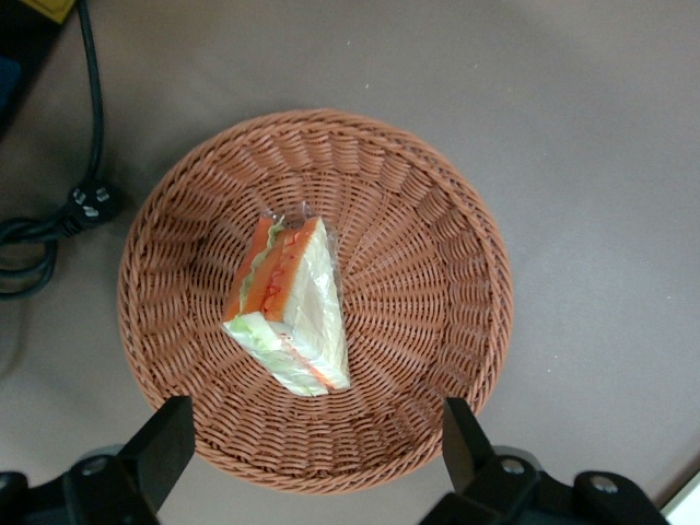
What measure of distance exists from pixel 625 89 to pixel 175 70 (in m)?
0.359

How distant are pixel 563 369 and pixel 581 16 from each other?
0.291 metres

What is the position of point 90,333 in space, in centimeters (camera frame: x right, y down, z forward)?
(-23.1, 5.7, 37.0)

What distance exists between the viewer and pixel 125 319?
1.031ft

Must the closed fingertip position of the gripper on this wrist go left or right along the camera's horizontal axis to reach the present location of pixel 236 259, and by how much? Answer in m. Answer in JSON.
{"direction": "left", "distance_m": 0.082}

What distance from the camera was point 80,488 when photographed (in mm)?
97

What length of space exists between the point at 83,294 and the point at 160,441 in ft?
0.991

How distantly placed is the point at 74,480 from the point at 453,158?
0.320 metres

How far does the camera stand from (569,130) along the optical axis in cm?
34.3

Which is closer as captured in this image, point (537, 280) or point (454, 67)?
point (454, 67)

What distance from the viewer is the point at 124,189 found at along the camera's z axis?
1.147 ft

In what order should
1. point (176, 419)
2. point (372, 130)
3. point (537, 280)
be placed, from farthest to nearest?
1. point (537, 280)
2. point (372, 130)
3. point (176, 419)

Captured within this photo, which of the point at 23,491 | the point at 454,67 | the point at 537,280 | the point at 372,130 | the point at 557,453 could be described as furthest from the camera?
the point at 557,453

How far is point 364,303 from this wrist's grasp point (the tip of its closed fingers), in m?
0.186

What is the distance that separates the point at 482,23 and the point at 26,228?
1.302 ft

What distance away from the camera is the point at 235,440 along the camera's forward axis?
344mm

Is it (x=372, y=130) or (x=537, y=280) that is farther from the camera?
(x=537, y=280)

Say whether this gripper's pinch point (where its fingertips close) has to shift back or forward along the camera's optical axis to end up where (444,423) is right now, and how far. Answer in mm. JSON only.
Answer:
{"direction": "back", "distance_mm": 21}

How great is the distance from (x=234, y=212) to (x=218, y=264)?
44mm

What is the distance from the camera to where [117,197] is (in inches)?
13.30

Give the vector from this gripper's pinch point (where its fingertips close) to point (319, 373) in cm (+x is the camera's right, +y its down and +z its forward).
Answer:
(-1.2, 2.3, 14.2)

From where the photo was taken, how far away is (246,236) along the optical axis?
341mm

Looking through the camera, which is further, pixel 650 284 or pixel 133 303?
pixel 650 284

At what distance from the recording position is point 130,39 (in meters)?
0.331

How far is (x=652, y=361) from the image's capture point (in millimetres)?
376

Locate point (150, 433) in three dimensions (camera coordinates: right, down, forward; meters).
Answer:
(-0.058, 0.047, 0.121)

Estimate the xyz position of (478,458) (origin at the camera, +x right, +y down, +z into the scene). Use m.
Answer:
(0.033, 0.051, 0.112)
